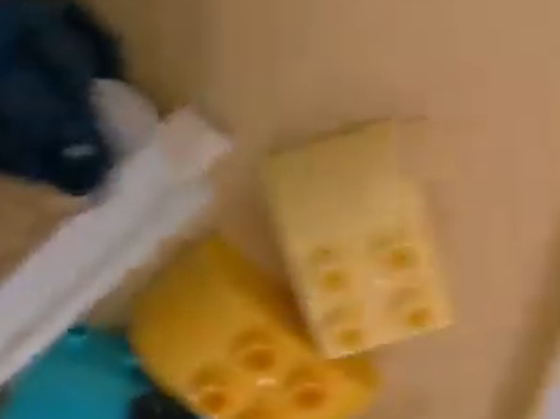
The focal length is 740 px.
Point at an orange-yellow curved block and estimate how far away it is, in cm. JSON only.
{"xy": [247, 348], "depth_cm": 17.4}
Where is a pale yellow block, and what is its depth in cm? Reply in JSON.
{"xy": [361, 237], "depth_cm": 16.5}
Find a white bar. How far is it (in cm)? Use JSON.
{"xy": [40, 286], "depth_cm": 14.5}
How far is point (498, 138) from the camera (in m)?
0.176
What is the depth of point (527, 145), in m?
0.177
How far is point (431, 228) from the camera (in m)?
0.186
